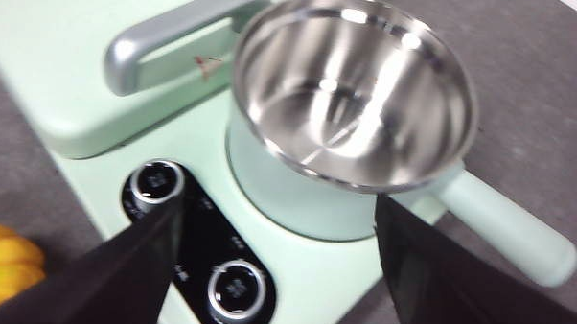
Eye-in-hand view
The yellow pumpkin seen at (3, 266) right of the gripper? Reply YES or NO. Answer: NO
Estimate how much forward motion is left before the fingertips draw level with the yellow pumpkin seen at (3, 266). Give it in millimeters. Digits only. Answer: 110
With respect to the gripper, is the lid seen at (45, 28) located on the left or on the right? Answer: left
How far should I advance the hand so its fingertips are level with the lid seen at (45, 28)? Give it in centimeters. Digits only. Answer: 22.8
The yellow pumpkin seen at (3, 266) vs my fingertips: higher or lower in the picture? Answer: lower
